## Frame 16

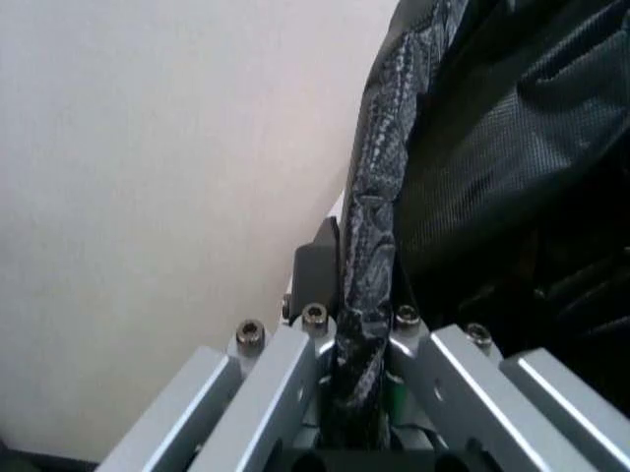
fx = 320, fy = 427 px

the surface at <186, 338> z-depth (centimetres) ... 40.5
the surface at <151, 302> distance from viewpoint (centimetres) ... 39.1
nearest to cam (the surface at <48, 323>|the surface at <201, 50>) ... surface at <201, 50>
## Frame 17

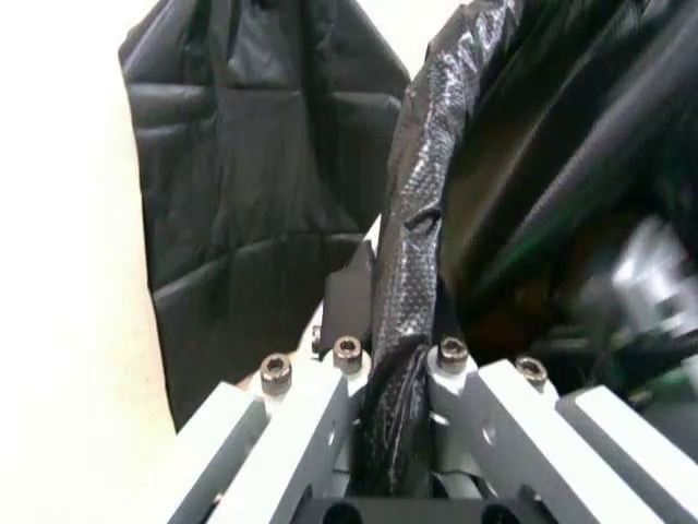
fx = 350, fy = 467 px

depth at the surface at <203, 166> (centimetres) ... 32.7
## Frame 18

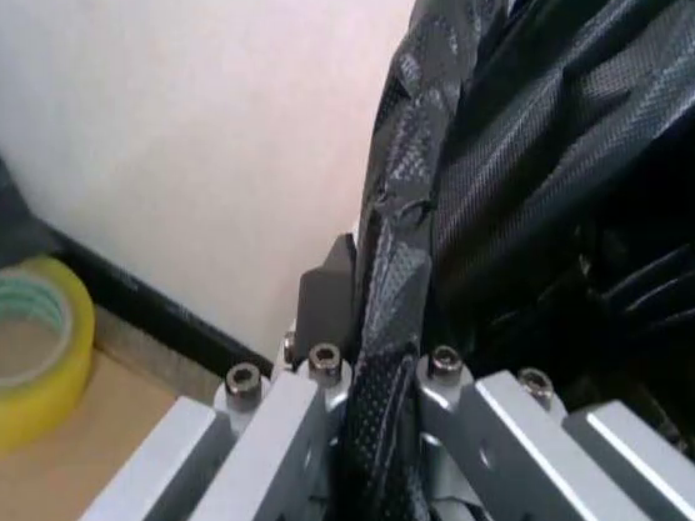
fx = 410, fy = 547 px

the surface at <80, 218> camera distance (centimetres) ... 40.7
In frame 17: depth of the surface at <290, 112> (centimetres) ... 38.3
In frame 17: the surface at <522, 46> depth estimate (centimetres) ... 12.4
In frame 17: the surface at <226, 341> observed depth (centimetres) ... 37.7
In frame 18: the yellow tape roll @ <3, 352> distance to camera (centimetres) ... 31.1
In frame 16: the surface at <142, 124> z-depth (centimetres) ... 34.2
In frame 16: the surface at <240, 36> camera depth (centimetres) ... 32.7
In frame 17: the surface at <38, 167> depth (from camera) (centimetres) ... 29.6
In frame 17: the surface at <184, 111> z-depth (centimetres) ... 30.2
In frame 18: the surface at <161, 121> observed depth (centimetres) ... 35.3
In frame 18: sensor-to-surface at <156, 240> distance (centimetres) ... 40.6
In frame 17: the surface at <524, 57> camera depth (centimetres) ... 12.5
